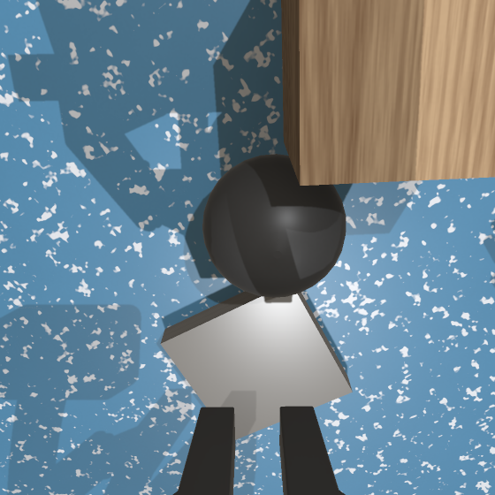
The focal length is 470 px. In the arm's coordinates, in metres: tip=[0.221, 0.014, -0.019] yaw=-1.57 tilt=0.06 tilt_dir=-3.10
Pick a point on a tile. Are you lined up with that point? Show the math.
Tile: pixel (256, 358)
Where the gripper would land: (255, 339)
Error right in the image ≈ 0.000 m
Error up in the image ≈ -0.008 m
Image right, in the arm's axes = (cos(yaw), sin(yaw)) = (cos(-1.57), sin(-1.57)) = (0.001, -1.000)
Image up, in the arm's axes = (-sin(yaw), cos(yaw)) = (1.000, 0.001)
Move = error right × image right + error up × image up = 0.000 × (0.001, -1.000) + (-0.008) × (1.000, 0.001) = (-0.008, 0.000) m
New position = tip + move = (0.221, 0.014) + (-0.008, 0.000) = (0.213, 0.014) m
Distance to move = √((-0.008)² + 0.000²) = 0.008 m
Lined up (within 0.02 m)? 0.008 < 0.02, so yes
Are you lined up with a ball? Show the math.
Ball: pixel (272, 228)
Where the gripper would land: (255, 339)
Error right in the image ≈ 0.004 m
Error up in the image ≈ 0.051 m
Image right, in the arm's axes = (cos(yaw), sin(yaw)) = (cos(-1.57), sin(-1.57)) = (0.001, -1.000)
Image up, in the arm's axes = (-sin(yaw), cos(yaw)) = (1.000, 0.001)
Move = error right × image right + error up × image up = 0.004 × (0.001, -1.000) + 0.051 × (1.000, 0.001) = (0.051, -0.004) m
New position = tip + move = (0.221, 0.014) + (0.051, -0.004) = (0.272, 0.010) m
Distance to move = √(0.051² + (-0.004)²) = 0.051 m
Lined up (within 0.02 m)? 0.051 ≥ 0.02, so no
